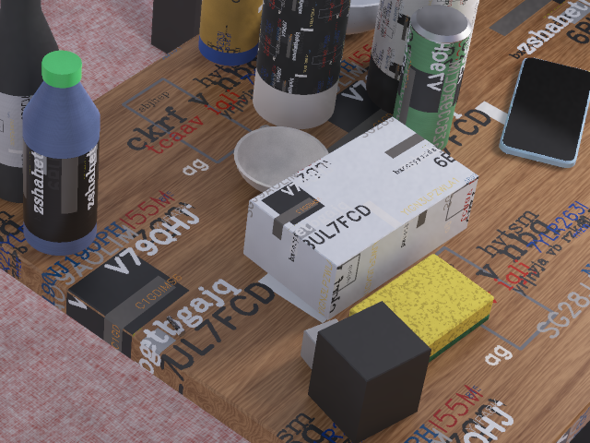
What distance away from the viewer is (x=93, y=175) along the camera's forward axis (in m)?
1.35

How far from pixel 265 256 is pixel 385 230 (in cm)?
10.4

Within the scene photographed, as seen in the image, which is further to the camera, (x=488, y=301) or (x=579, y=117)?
(x=579, y=117)

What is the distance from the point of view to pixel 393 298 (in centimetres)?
134.8

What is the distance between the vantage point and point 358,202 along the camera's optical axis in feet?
4.51

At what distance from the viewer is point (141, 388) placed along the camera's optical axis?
8.251ft

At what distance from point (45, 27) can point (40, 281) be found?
206mm

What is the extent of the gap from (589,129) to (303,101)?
276mm

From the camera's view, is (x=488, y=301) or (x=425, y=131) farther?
(x=425, y=131)

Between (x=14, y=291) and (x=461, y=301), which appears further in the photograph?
(x=14, y=291)

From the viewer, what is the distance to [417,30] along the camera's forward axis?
1440mm

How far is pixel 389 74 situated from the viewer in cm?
153.8

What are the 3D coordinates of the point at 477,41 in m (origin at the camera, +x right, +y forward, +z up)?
(0.180, 1.661, 0.176)

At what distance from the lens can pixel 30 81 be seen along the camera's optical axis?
1.34m

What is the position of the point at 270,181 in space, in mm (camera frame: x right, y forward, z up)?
(-21, 1470, 35)

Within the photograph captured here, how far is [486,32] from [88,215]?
19.79 inches

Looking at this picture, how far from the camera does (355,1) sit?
1683 millimetres

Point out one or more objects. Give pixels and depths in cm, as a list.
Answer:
- phone (547, 113): 157.5 cm
- box (368, 372): 122.4 cm
